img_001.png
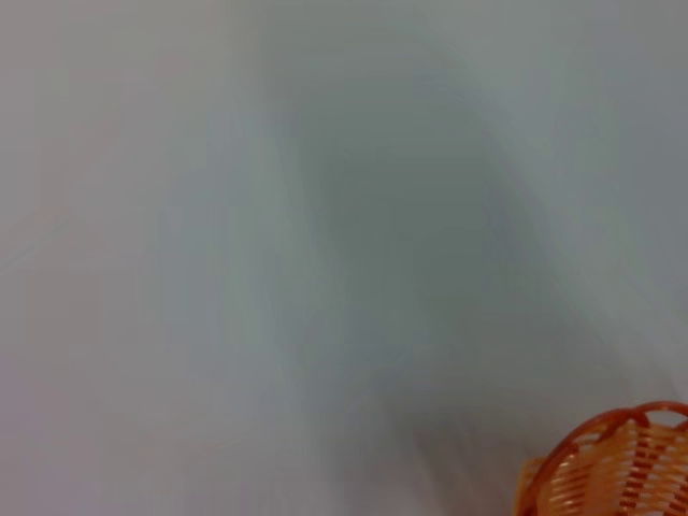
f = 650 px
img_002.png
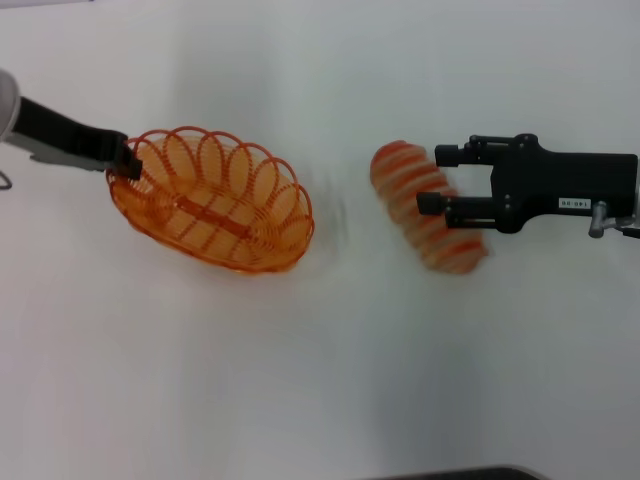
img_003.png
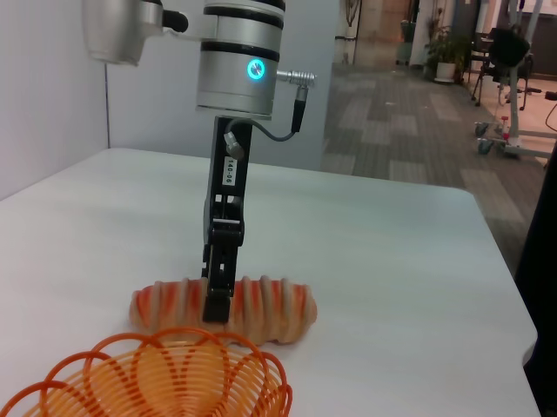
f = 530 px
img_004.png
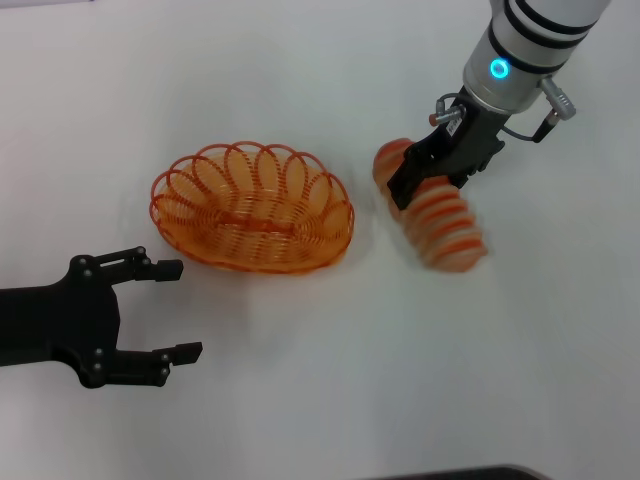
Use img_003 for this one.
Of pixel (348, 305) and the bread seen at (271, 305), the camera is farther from pixel (348, 305).
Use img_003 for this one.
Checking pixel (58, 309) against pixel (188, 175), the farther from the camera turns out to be pixel (188, 175).
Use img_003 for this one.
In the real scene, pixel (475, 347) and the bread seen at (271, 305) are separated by 6.5 in, point to point.
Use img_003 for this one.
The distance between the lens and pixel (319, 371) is 14.8 in.
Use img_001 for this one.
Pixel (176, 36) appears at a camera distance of 11.7 in.
